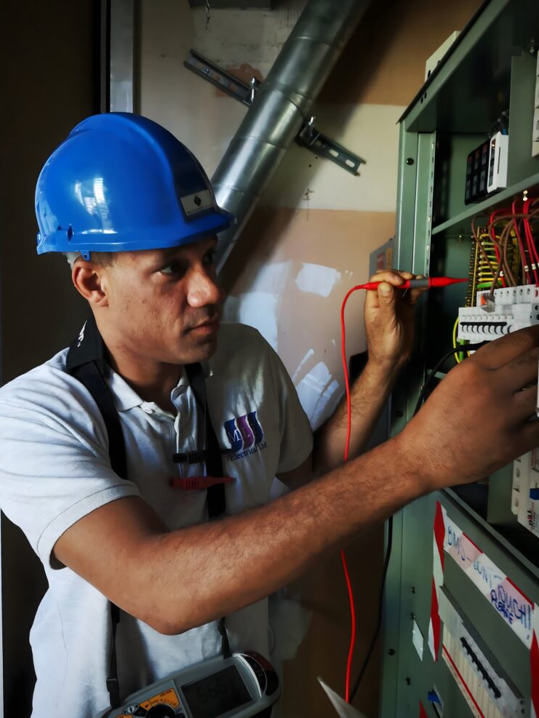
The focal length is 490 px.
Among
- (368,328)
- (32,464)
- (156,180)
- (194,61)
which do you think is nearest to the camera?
(32,464)

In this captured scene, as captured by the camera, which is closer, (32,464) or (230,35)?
(32,464)

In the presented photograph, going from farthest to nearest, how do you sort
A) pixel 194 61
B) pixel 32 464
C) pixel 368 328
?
pixel 194 61 → pixel 368 328 → pixel 32 464

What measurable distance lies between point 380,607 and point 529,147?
1.28 m

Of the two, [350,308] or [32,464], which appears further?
[350,308]

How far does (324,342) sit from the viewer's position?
188cm

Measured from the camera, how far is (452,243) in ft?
4.55

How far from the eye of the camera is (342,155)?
1813 mm

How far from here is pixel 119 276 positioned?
915 mm

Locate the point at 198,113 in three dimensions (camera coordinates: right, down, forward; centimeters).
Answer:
(-26, -90, 182)

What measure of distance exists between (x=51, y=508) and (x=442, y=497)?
87 centimetres

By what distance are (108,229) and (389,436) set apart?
0.99 m

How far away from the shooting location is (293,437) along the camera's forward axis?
125 centimetres

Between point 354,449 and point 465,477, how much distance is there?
72 centimetres

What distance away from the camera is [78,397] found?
0.90 metres

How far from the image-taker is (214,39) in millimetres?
1795

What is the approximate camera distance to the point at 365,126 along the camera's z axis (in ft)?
5.96

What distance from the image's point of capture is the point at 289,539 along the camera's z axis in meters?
0.60

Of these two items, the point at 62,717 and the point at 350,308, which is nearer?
the point at 62,717

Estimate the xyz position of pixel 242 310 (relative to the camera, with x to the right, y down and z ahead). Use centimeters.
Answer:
(-10, -19, 188)

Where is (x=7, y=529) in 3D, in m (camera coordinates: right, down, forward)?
(-0.67, 0.44, 1.25)

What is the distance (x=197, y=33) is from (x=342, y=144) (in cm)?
66

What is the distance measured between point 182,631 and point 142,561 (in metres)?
0.10
